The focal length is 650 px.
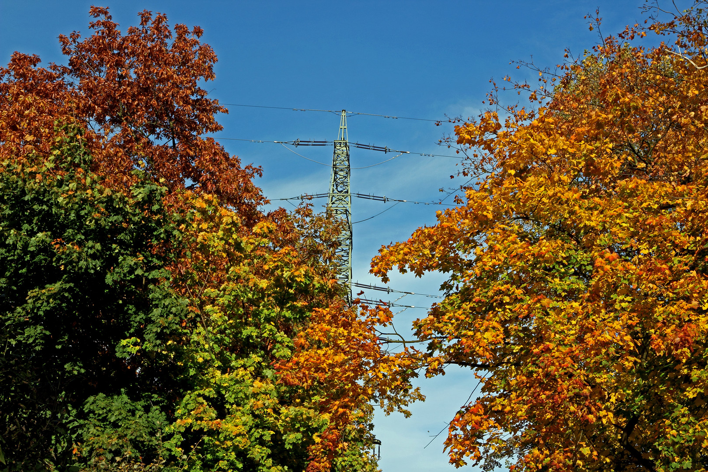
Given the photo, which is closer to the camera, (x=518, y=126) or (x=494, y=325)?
(x=494, y=325)

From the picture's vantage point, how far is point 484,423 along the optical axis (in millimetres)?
13055

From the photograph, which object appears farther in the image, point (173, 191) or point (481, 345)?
point (173, 191)

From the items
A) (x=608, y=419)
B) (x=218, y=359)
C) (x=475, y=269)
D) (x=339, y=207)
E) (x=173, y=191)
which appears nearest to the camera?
(x=608, y=419)

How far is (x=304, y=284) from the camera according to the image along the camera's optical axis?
2050 centimetres

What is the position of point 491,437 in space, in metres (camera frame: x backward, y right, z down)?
(-13.26, 2.79, 4.10)

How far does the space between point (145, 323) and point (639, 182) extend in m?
12.8

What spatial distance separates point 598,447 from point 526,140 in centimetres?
689

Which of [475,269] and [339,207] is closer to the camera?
[475,269]

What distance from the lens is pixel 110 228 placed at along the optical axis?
1761cm

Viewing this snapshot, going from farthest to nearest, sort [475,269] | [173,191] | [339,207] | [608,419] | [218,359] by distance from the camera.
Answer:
[339,207]
[173,191]
[218,359]
[475,269]
[608,419]

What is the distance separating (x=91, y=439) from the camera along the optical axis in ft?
49.2

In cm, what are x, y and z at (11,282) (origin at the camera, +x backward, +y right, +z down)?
(-1638, -862, 117)

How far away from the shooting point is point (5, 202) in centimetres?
1695

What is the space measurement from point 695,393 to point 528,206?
5153mm

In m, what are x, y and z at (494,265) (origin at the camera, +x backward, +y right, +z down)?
(-14.18, 3.06, 0.65)

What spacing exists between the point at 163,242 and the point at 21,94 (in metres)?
8.25

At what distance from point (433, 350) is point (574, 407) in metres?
4.05

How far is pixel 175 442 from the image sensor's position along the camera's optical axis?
16.7 meters

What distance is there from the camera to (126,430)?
51.6 ft

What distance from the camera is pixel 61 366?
1638 centimetres

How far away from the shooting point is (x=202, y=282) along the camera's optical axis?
21.2 m

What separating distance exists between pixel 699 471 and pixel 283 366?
10.0 metres
